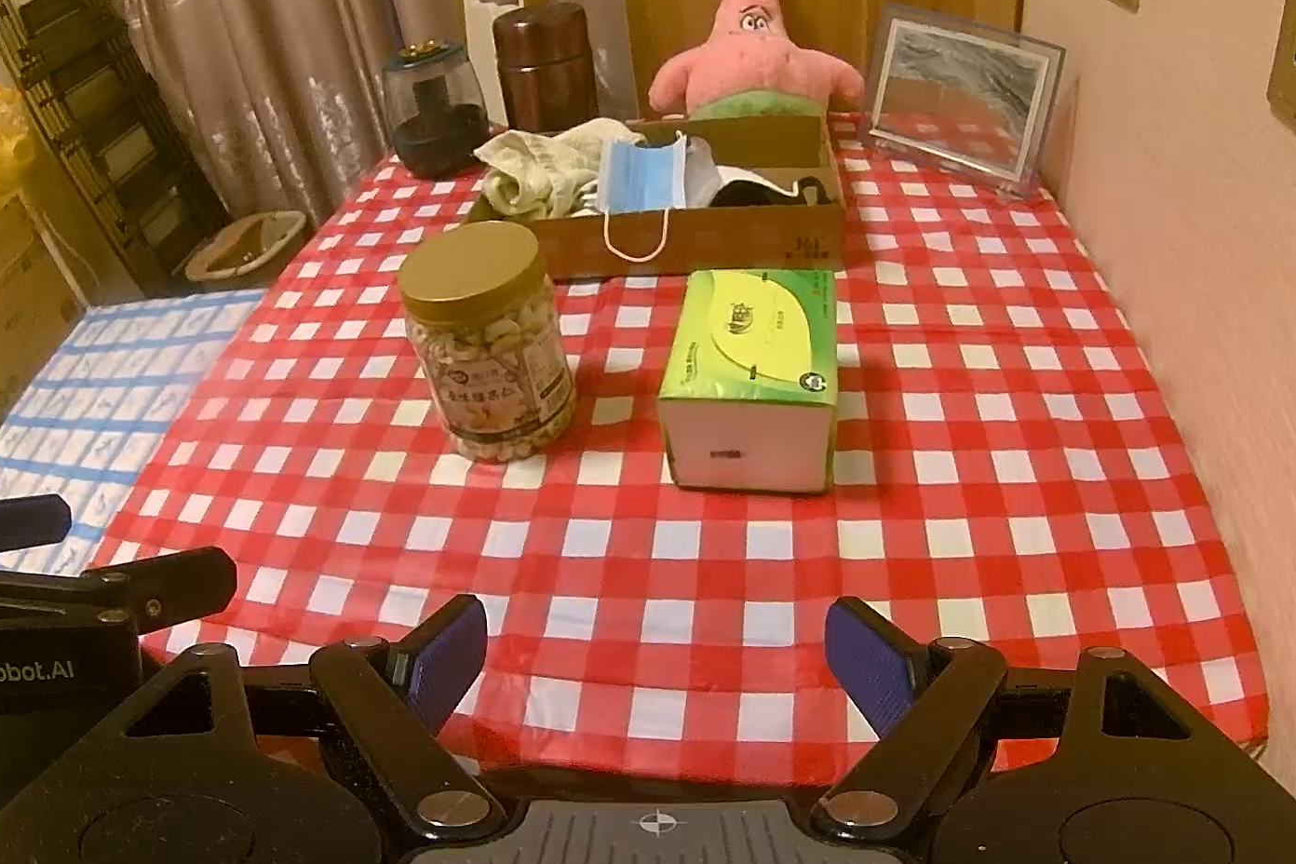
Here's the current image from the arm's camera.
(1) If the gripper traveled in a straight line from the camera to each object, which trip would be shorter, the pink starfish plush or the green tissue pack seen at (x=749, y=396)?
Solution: the green tissue pack
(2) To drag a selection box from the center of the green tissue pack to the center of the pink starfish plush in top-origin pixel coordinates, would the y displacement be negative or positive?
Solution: negative
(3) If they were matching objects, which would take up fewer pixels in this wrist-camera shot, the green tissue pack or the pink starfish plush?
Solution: the pink starfish plush
